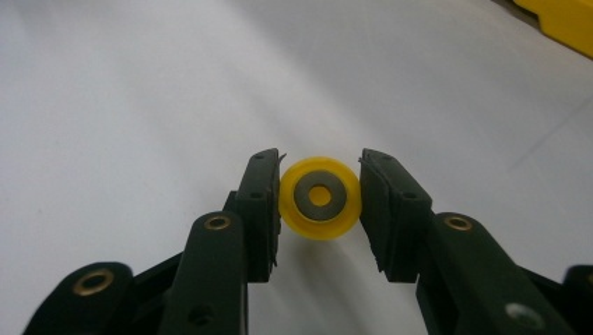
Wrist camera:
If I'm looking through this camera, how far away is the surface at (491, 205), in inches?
5.3 inches.
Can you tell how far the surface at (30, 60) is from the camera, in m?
0.183 meters.
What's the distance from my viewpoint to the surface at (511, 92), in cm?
16.8 centimeters.
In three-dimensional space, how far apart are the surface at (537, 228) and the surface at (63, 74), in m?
0.256 meters.
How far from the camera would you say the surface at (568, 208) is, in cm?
13.2 centimeters.
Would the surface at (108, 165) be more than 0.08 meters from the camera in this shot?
Yes.
